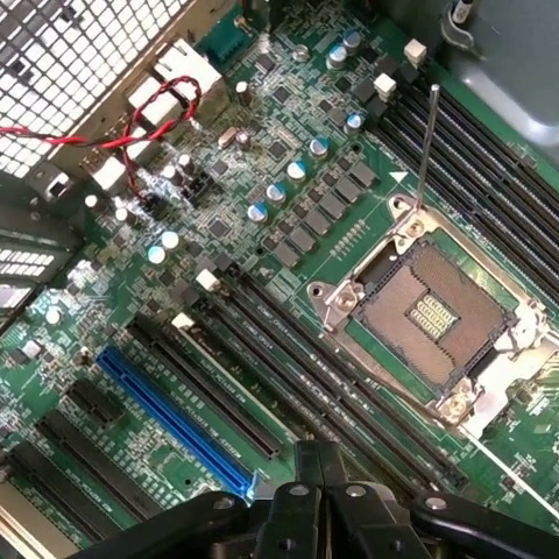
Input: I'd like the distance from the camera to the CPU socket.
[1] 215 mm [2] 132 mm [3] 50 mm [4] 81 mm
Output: [1] 215 mm
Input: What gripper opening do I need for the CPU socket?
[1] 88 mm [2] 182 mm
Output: [1] 88 mm
